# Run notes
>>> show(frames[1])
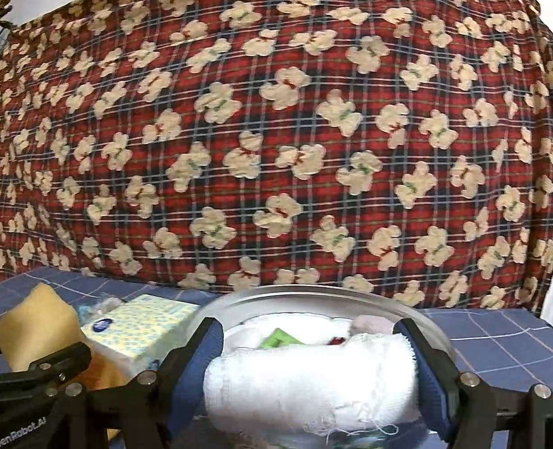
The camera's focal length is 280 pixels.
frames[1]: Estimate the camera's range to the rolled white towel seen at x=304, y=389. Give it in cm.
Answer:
7.8 cm
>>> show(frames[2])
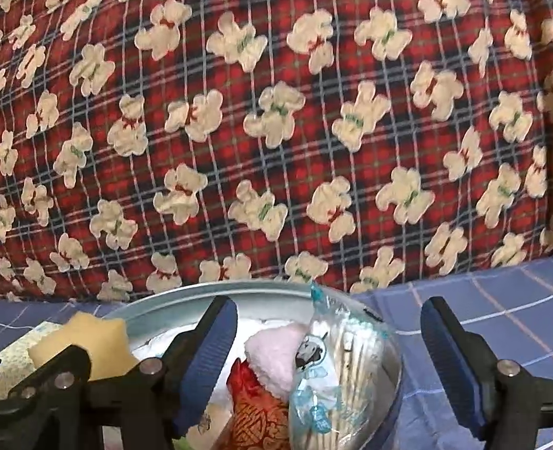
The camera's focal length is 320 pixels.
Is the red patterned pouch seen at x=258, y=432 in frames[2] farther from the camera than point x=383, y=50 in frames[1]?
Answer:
nope
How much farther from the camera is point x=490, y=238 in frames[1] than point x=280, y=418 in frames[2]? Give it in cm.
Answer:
26.2 cm
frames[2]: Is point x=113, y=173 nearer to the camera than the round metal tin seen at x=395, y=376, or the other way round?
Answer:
the round metal tin seen at x=395, y=376
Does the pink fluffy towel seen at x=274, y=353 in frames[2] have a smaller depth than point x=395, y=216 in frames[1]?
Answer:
yep
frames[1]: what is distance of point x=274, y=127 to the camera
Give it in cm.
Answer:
42.6 cm
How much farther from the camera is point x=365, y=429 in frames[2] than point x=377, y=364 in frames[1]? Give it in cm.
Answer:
4.5 cm
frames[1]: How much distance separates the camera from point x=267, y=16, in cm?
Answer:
42.1 cm
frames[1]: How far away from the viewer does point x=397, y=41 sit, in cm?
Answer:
38.4 cm
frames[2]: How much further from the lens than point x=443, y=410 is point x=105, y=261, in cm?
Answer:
22.9 cm
